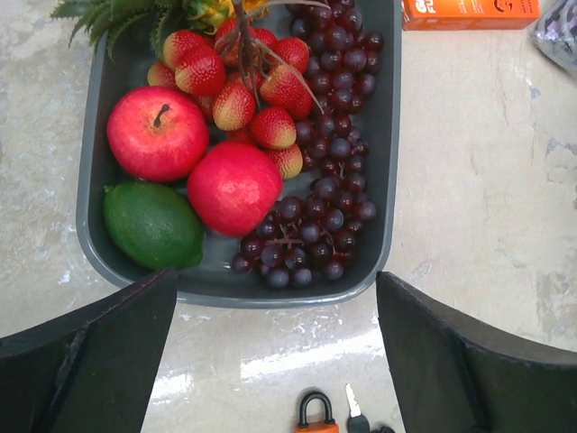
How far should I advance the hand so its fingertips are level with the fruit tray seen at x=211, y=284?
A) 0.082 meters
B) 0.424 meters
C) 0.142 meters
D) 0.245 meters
A)
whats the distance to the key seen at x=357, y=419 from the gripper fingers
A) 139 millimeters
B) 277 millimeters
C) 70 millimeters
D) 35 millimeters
B)
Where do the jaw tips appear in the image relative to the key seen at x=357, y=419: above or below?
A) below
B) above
B)
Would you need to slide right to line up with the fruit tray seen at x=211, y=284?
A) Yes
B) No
B)
